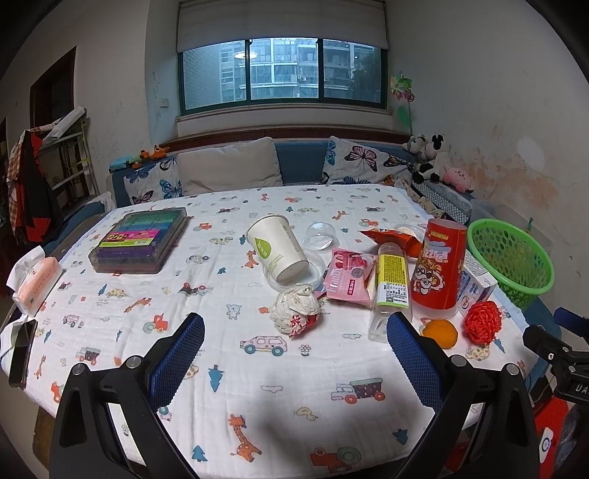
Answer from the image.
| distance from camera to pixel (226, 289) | 0.326 meters |
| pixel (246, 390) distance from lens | 0.200 meters |
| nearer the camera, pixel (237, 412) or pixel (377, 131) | pixel (237, 412) |
